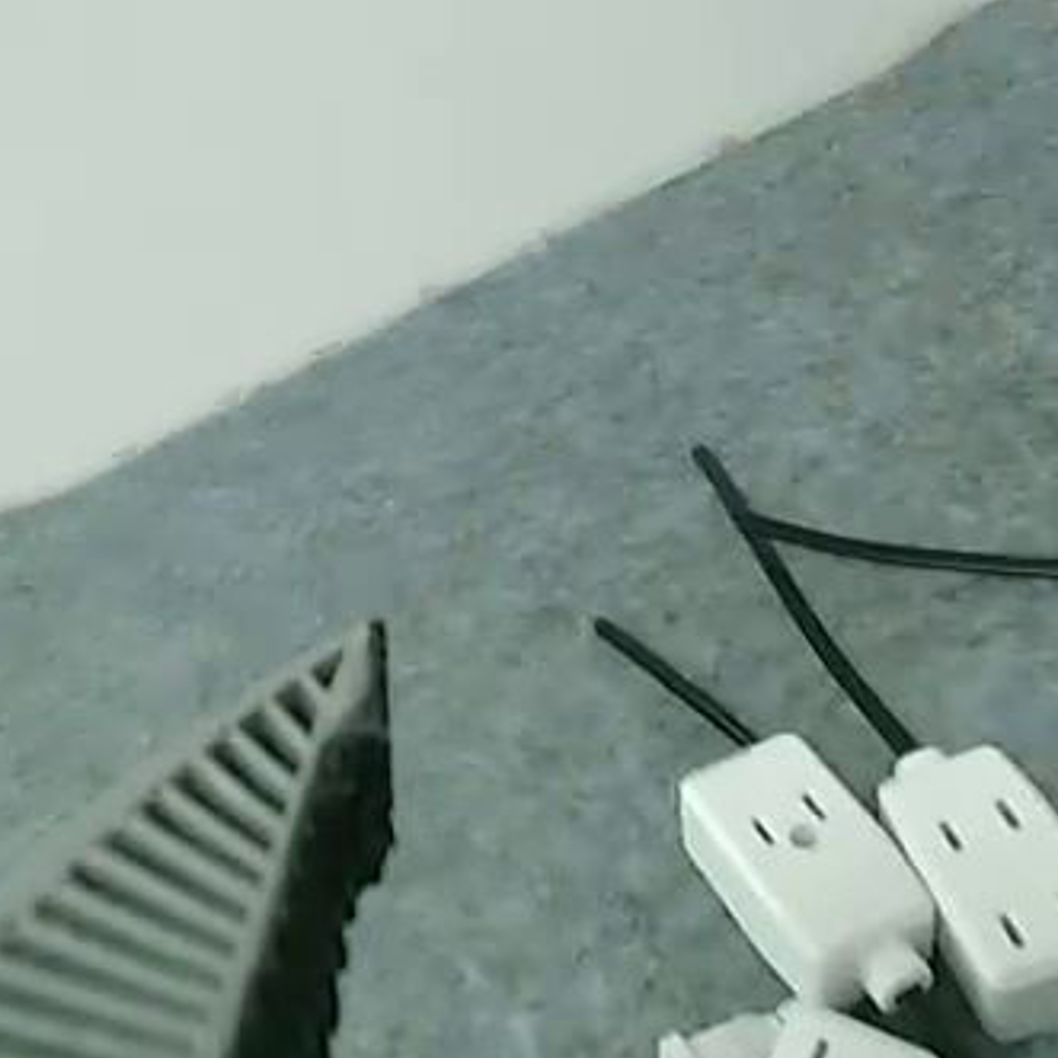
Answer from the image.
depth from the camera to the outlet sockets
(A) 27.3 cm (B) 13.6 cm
A

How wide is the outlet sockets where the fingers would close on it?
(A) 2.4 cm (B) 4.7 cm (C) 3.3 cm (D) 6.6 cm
B

